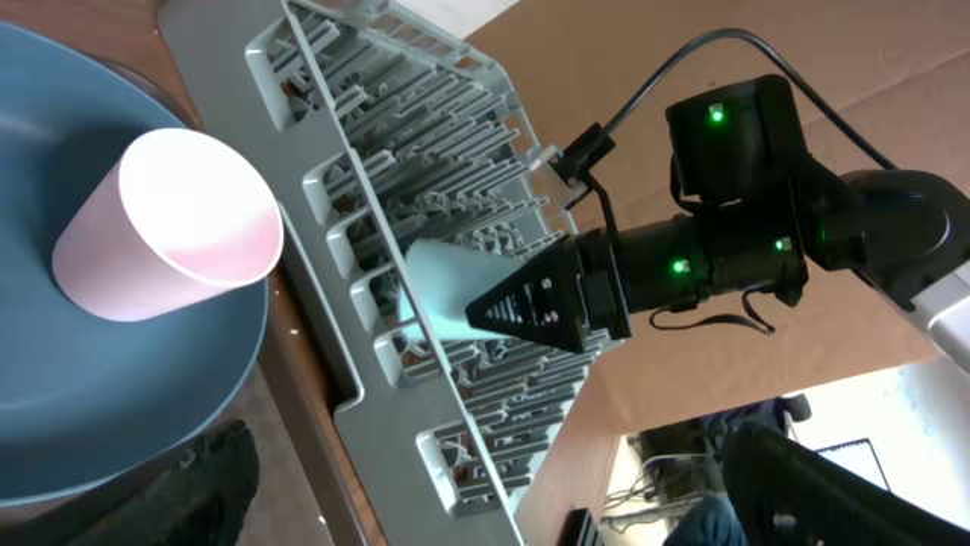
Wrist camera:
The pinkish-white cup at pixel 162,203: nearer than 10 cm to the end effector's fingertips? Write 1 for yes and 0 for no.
0

